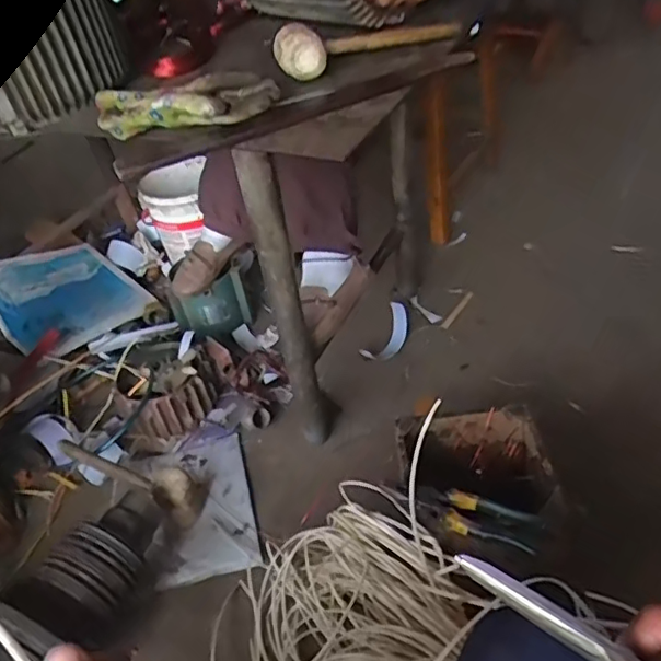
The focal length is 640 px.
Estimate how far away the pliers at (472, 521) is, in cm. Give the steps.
Opposite edges: (416, 504), (540, 530)
Physical size across the line of sight ≈ 15.1 cm
Size in pixels = √((540 − 416)² + (530 − 504)²) = 127 px
Depth = focal length × physical size ÷ size in pixels = 640 × 15.1 ÷ 127 = 76.1 cm
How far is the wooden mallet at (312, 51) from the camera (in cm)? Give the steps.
Opposite edges: (275, 33), (458, 34)
Physical size across the line of sight ≈ 25.0 cm
Size in pixels = √((458 − 275)² + (34 − 33)²) = 183 px
Depth = focal length × physical size ÷ size in pixels = 640 × 25.0 ÷ 183 = 87.4 cm
